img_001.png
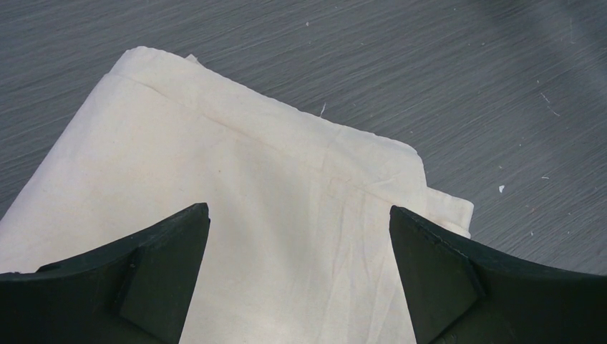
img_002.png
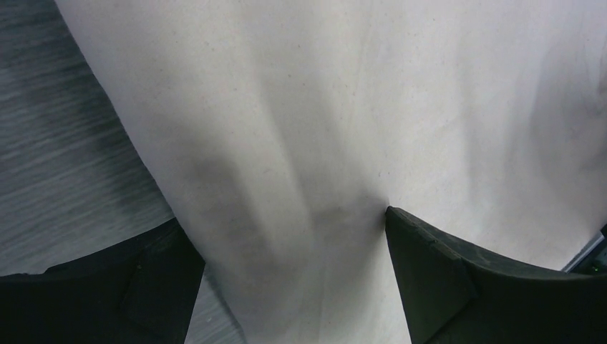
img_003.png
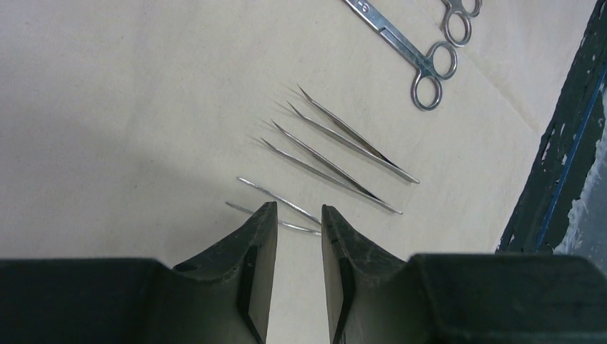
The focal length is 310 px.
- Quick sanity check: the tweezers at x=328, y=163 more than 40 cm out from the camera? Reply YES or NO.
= NO
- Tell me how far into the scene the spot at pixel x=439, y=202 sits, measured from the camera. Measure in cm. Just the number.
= 24.7
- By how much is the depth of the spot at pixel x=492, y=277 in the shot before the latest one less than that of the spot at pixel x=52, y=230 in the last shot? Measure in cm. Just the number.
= 7.2
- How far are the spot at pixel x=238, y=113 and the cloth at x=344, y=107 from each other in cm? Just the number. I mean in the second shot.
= 4.7
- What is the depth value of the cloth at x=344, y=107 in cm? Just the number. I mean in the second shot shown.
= 13.6
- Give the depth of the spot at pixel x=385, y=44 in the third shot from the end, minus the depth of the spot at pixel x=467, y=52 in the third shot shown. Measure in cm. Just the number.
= 16.6
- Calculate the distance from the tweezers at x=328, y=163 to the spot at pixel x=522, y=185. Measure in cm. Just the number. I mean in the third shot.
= 22.0
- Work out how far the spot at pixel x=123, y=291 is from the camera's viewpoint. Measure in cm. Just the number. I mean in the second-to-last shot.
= 7.6
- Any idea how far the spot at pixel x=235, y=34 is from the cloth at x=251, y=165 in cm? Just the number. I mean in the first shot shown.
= 20.7
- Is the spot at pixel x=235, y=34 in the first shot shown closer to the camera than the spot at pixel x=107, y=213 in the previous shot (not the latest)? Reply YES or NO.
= NO
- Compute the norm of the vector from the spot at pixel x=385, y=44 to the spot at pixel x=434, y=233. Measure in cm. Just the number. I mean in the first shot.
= 36.3
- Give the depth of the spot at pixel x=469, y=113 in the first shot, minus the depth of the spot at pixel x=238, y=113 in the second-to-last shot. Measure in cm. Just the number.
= 27.9
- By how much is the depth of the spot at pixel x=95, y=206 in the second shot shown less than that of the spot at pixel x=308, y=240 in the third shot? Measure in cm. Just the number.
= 4.9
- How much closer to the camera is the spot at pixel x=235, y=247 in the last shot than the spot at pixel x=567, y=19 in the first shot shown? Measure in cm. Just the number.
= 36.4
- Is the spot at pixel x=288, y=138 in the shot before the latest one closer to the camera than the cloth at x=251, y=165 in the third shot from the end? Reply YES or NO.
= YES
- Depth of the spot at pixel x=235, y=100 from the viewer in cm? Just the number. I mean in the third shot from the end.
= 27.8
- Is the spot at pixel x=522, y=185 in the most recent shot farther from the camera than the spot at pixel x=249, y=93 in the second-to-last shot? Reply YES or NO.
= YES
